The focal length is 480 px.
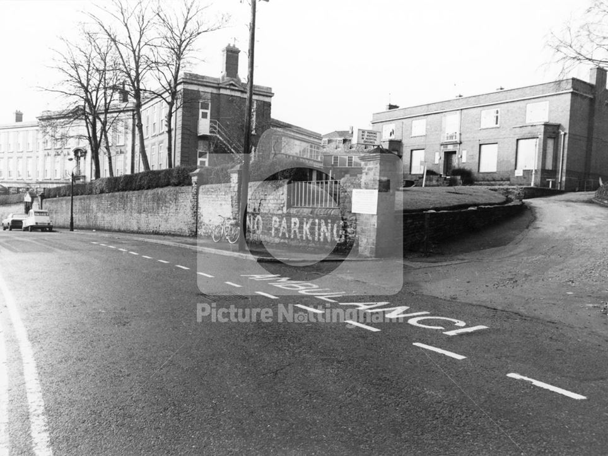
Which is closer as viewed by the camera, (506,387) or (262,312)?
(506,387)

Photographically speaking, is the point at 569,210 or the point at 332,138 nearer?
the point at 569,210

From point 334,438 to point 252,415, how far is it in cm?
69

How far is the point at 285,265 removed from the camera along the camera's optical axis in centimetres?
1364

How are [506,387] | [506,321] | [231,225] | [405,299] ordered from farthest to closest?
1. [231,225]
2. [405,299]
3. [506,321]
4. [506,387]

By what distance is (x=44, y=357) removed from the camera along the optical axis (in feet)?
16.4

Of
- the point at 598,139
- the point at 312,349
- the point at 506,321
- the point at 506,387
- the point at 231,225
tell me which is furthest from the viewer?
the point at 598,139

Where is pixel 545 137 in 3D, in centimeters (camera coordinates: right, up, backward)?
(1869, 702, -3687)

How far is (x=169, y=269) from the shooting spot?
11771 mm

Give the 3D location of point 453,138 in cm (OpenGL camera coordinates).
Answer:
(1396, 834, -4439)

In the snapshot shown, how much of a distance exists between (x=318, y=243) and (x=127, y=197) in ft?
66.5

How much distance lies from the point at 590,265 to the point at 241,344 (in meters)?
9.57

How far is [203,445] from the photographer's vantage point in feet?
10.4

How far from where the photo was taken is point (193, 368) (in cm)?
468

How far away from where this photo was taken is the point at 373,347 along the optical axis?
5503 millimetres

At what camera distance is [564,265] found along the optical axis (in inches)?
457

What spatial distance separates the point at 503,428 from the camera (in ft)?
11.5

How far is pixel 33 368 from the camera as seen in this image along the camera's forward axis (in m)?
4.66

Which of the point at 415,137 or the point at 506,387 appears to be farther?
the point at 415,137

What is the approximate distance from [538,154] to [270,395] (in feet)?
126

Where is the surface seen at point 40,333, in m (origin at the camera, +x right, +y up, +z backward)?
(-3.27, -1.31, -5.85)

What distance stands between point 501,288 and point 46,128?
49715 millimetres

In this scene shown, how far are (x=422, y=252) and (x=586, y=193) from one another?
22889 millimetres
